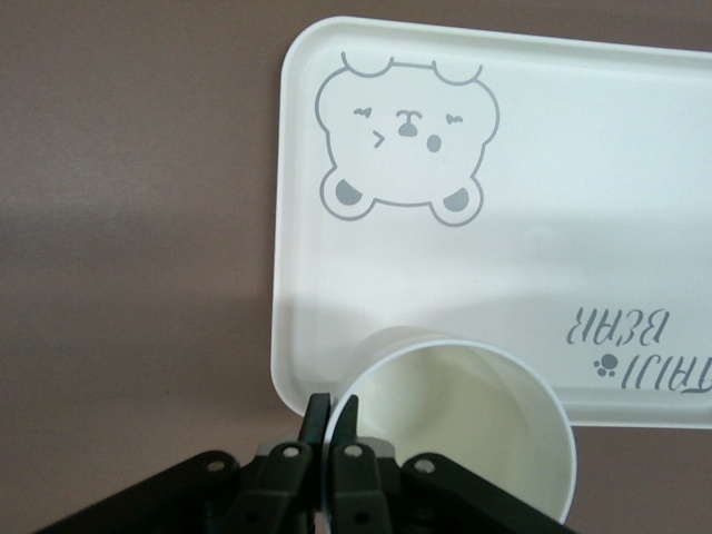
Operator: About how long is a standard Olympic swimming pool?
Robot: An Olympic swimming pool is 50 metres long.
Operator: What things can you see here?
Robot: A white cup, a white tray with a bear drawing and lettering, and black gripper fingers, all over a brown surface.
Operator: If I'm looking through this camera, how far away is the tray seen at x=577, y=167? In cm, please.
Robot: 25.2 cm
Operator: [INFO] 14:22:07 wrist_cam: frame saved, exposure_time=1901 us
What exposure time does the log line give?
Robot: 1901 us
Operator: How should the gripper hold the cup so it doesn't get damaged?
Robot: Pinch the rim gently and keep the cup level, without squeezing hard enough to bend its wall.
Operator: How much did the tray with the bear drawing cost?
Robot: Can't tell from the photo.
